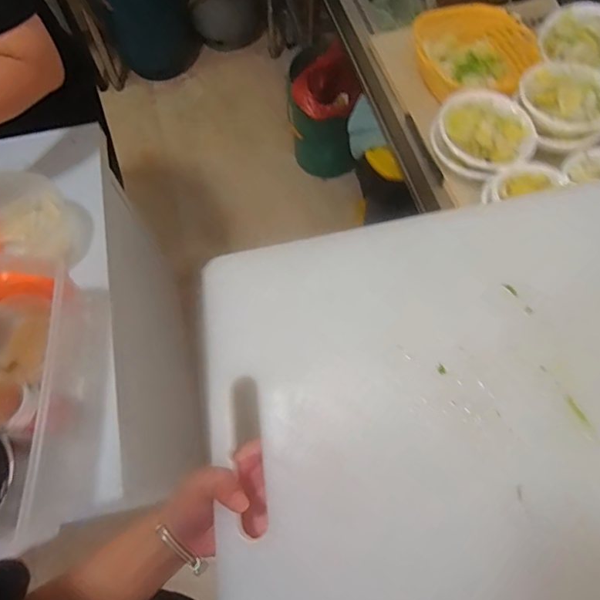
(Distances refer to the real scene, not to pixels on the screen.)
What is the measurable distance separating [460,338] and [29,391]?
0.508 m

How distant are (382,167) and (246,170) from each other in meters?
0.991

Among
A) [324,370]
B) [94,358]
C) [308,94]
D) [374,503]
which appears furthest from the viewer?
[308,94]

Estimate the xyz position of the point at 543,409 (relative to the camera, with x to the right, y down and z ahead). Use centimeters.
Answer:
(17.4, 7.8, 31.8)

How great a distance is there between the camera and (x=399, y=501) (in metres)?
0.328

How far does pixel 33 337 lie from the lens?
0.694 m

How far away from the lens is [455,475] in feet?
1.049

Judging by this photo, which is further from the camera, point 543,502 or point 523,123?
point 523,123

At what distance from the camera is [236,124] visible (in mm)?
1931

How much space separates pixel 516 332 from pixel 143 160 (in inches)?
75.79

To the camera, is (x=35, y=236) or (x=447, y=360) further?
(x=35, y=236)

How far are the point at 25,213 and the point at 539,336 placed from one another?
80.9 centimetres

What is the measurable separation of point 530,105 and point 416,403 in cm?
68.2

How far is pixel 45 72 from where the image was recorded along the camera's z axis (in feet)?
2.331

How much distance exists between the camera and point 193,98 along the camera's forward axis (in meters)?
1.919

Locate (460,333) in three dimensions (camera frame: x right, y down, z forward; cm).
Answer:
(12.4, 2.6, 34.4)

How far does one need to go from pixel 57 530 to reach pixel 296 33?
1991 millimetres

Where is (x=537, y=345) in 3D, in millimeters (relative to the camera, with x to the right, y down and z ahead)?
(180, 35, 336)

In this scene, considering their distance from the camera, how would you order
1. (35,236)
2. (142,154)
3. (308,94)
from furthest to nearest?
(142,154)
(308,94)
(35,236)

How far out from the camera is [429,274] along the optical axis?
367mm

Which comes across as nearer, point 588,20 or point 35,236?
point 35,236

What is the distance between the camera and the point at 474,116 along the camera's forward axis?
79.1 centimetres

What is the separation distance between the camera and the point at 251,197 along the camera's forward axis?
2.021 m
